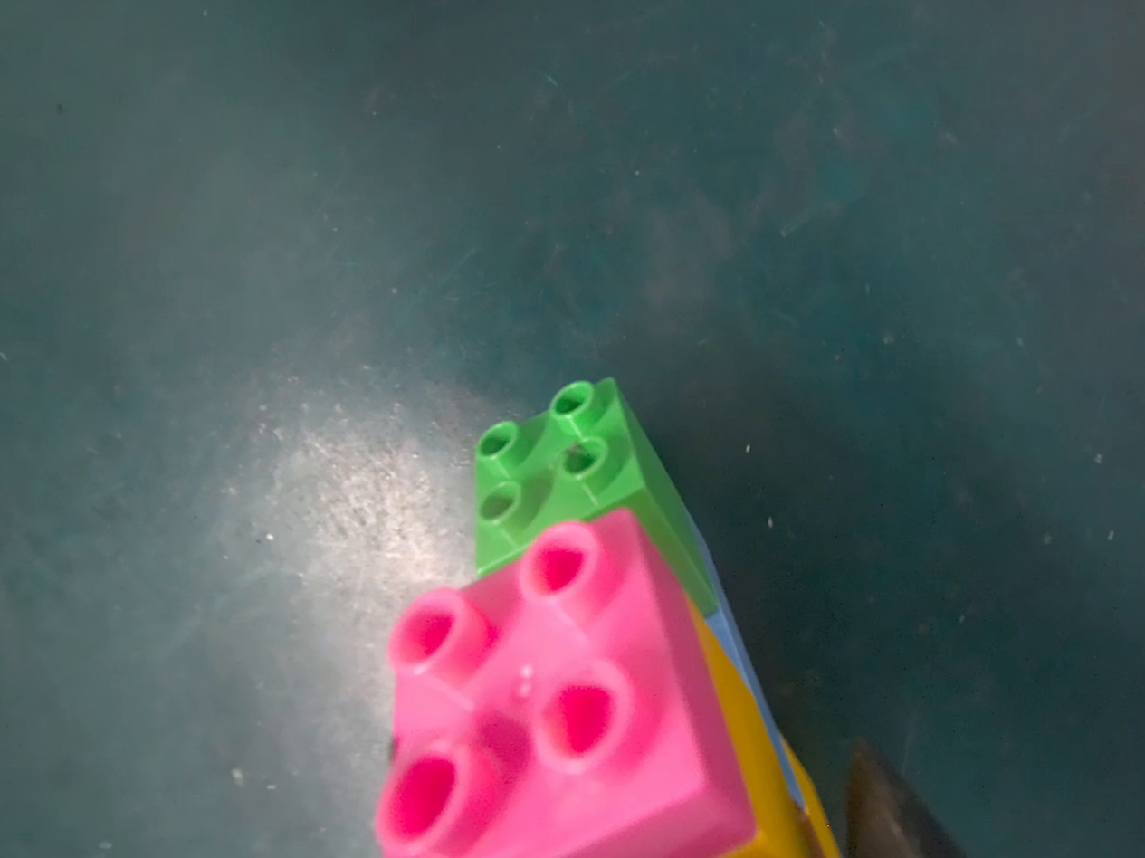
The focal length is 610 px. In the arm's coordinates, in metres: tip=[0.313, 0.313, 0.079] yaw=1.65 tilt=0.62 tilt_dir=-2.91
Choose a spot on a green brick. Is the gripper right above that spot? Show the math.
Green brick: pixel (567, 466)
Where the gripper would land: (687, 683)
Gap right in the image ≈ -0.017 m
Gap up in the image ≈ 0.048 m
Image right, in the arm's axes = (cos(yaw), sin(yaw)) = (cos(1.65), sin(1.65)) = (-0.079, 0.997)
Image up, in the arm's axes = (-sin(yaw), cos(yaw)) = (-0.997, -0.079)
Move = gap right × image right + gap up × image up = -0.017 × (-0.079, 0.997) + 0.048 × (-0.997, -0.079) = (-0.047, -0.021) m
New position = tip + move = (0.313, 0.313) + (-0.047, -0.021) = (0.266, 0.292) m
Length of the move = √((-0.047)² + (-0.021)²) = 0.051 m
Lined up (within 0.02 m)? 0.051 ≥ 0.02, so no
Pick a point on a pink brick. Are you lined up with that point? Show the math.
Pink brick: pixel (525, 689)
Where the gripper would land: (687, 683)
Gap right in the image ≈ -0.012 m
Gap up in the image ≈ 0.020 m
Image right, in the arm's axes = (cos(yaw), sin(yaw)) = (cos(1.65), sin(1.65)) = (-0.079, 0.997)
Image up, in the arm's axes = (-sin(yaw), cos(yaw)) = (-0.997, -0.079)
Move = gap right × image right + gap up × image up = -0.012 × (-0.079, 0.997) + 0.020 × (-0.997, -0.079) = (-0.019, -0.014) m
New position = tip + move = (0.313, 0.313) + (-0.019, -0.014) = (0.294, 0.299) m
Length of the move = √((-0.019)² + (-0.014)²) = 0.024 m
Lined up (within 0.02 m)? 0.024 ≥ 0.02, so no
